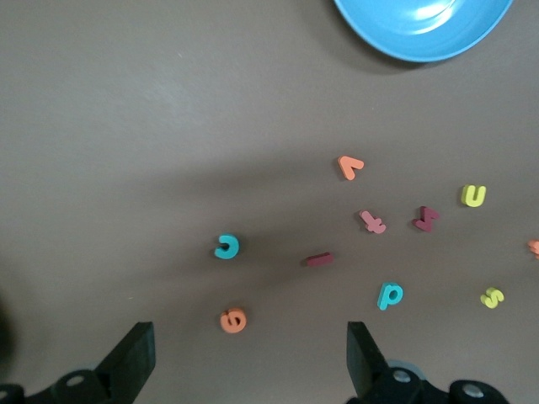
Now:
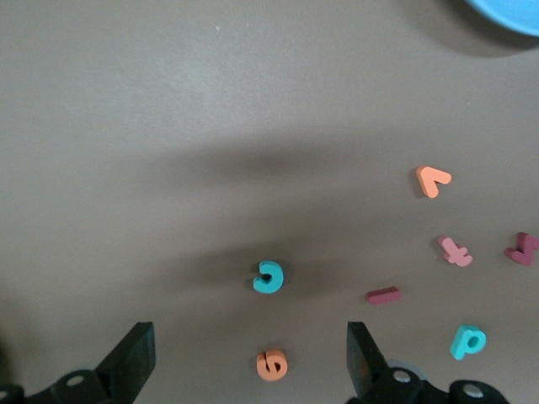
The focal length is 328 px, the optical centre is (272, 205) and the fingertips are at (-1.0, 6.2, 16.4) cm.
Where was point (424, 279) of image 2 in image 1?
[350, 245]
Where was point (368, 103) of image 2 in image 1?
[297, 109]
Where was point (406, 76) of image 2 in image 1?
[324, 88]
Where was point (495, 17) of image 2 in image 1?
[380, 48]
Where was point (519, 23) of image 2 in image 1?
[397, 52]
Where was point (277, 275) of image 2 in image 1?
[234, 244]
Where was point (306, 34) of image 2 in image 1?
[247, 58]
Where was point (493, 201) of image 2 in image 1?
[398, 182]
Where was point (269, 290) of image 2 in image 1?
[228, 256]
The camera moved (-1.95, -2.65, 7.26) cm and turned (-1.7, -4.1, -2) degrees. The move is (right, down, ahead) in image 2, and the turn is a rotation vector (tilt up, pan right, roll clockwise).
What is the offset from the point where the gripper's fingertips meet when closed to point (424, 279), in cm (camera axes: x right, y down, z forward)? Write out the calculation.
Same point in image 1: (350, 245)
Lens distortion: small
Corrected for the turn = (350, 245) rotated by (1.7, 4.1, 2) degrees = (374, 239)
Shift in x = 374 - 424 = -50 px
Pixels from centre = 374 - 272 = 102 px
Depth = (focal length × move right - pixels from centre × move ahead) / shift = (328 × (-1.95) - 102 × 7.26) / (-50) = (-639.6 - 740.52) / (-50) = -1380.12 / (-50) = 27.6 cm
Right of the camera = (x - centre x) × depth / focal length = (424 - 272) × 27.6 / 328 = 12.8 cm
Down from the camera = (y - centre y) × depth / focal length = (279 - 205) × 27.6 / 328 = 6.2 cm
Offset = (right, down, depth) - fingertips = (12.8, 6.2, 27.6) - (-1.0, 6.2, 16.4) = (13.8, 0.0, 11.2) cm
Between the fingers? no
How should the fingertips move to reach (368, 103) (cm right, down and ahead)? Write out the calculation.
Same point in image 1: (297, 109)
Lens distortion: small
Corrected for the turn = (297, 109) rotated by (1.7, 4.1, 2) degrees = (325, 99)
Shift in x = 325 - 368 = -43 px
Pixels from centre = 325 - 272 = 53 px
Depth = (focal length × move right - pixels from centre × move ahead) / shift = (328 × (-1.95) - 53 × 7.26) / (-43) = (-639.6 - 384.78) / (-43) = -1024.38 / (-43) = 23.8 cm
Right of the camera = (x - centre x) × depth / focal length = (368 - 272) × 23.8 / 328 = 7.0 cm
Down from the camera = (y - centre y) × depth / focal length = (103 - 205) × 23.8 / 328 = -7.4 cm
Offset = (right, down, depth) - fingertips = (7.0, -7.4, 23.8) - (-1.0, 6.2, 16.4) = (8.0, -13.6, 7.4) cm
Between the fingers? no
